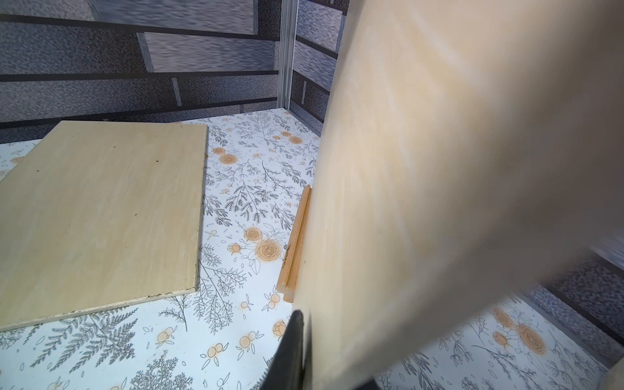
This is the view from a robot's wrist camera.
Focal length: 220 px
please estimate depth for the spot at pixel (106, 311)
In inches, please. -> ~10.5in
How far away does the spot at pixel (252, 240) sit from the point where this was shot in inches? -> ~14.8in
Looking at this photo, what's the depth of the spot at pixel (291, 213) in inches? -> ~17.2in
